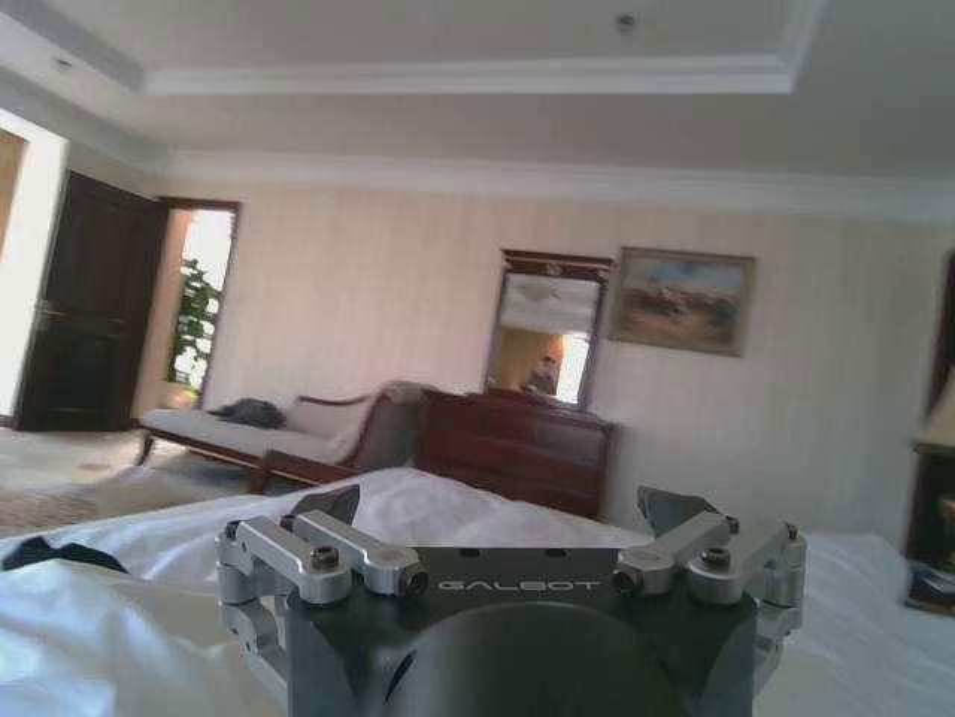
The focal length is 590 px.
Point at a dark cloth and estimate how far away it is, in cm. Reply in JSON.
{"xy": [249, 411], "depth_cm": 400.0}
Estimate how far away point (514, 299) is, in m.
3.826
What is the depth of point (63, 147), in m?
4.225
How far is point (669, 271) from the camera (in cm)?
356.6
